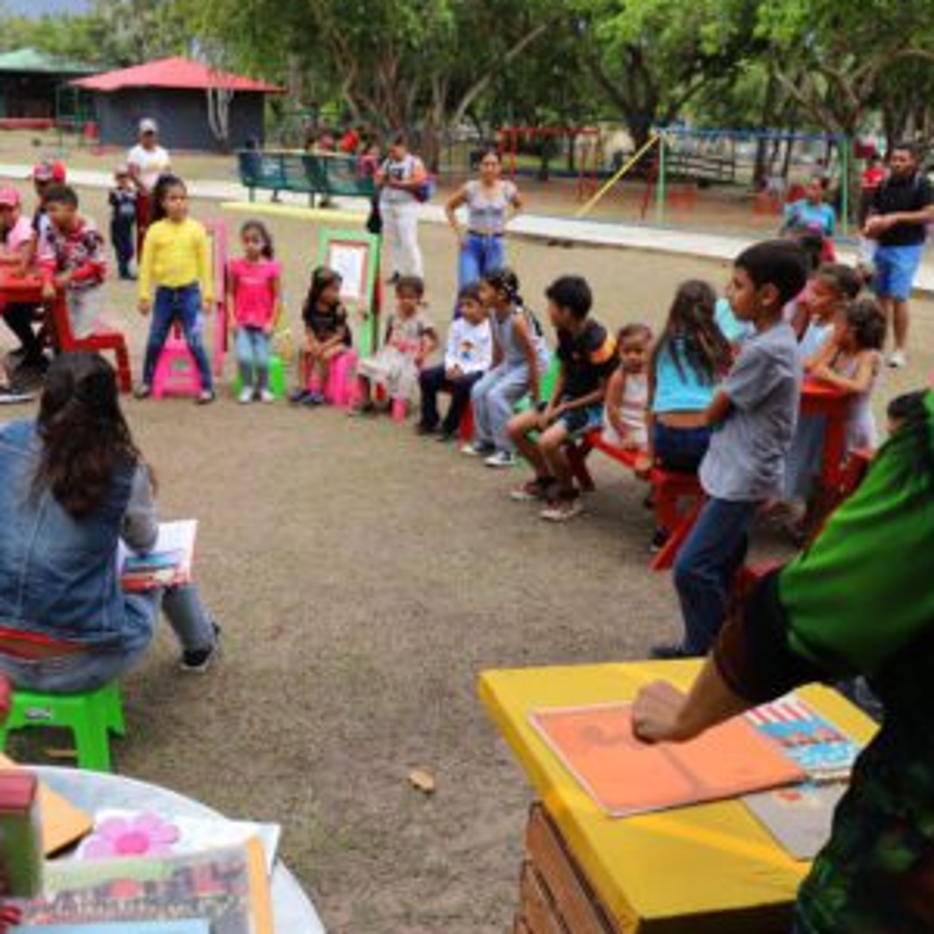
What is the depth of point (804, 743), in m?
2.05
